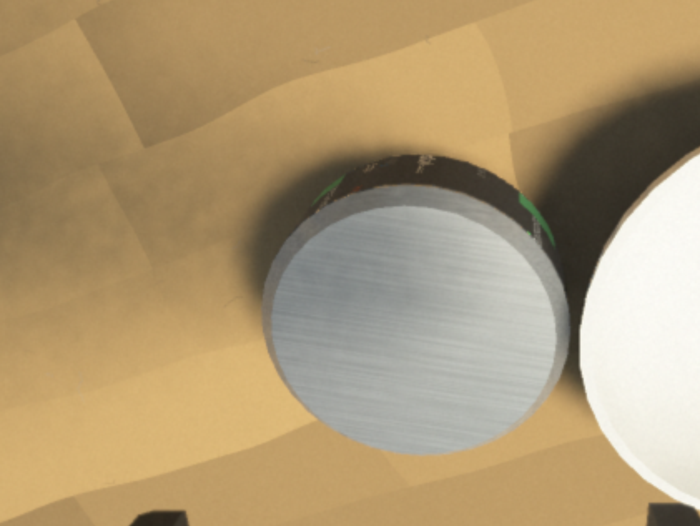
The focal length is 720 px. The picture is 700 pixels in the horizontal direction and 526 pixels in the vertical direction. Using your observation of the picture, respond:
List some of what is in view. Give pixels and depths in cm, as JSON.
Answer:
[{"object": "can", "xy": [419, 307], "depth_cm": 19.2}]

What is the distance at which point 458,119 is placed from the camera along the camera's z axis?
20.3 cm

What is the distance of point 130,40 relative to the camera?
0.701 feet

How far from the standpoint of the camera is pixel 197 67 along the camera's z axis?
0.213 metres

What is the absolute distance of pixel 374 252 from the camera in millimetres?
188

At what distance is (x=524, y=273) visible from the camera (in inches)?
7.15

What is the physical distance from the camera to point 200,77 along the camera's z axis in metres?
0.214

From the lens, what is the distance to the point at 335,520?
0.278 meters

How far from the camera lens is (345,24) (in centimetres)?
19.8
